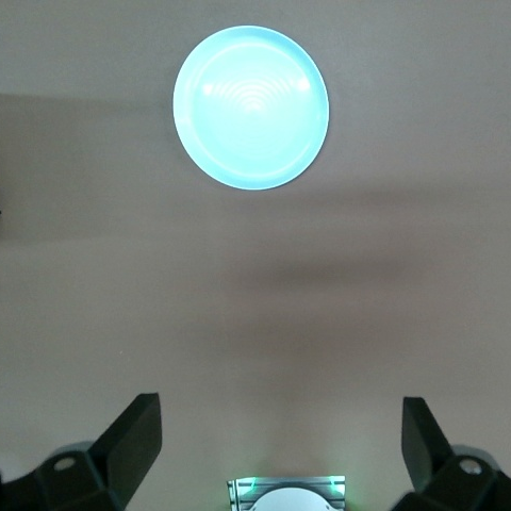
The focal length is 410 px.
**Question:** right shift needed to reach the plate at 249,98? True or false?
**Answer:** False.

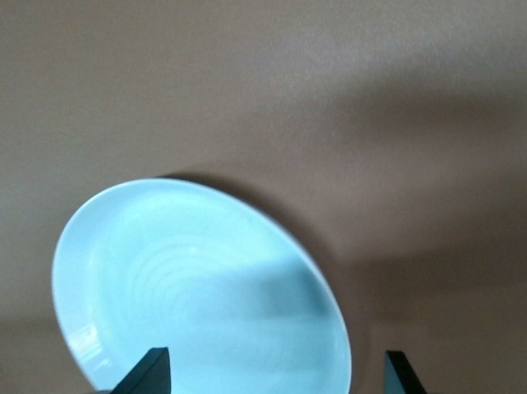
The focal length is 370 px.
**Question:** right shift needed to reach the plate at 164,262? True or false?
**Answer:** False.

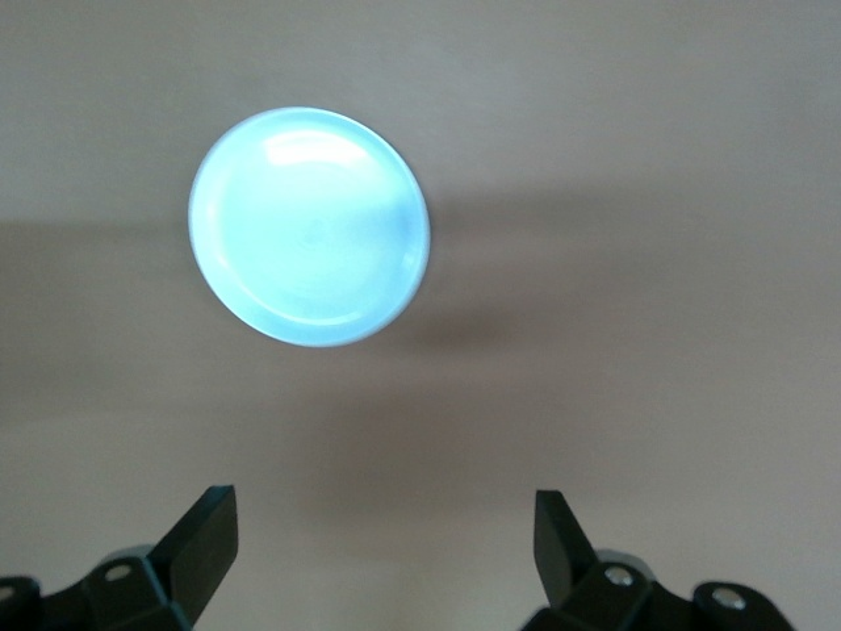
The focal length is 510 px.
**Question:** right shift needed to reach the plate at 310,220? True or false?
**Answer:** False.

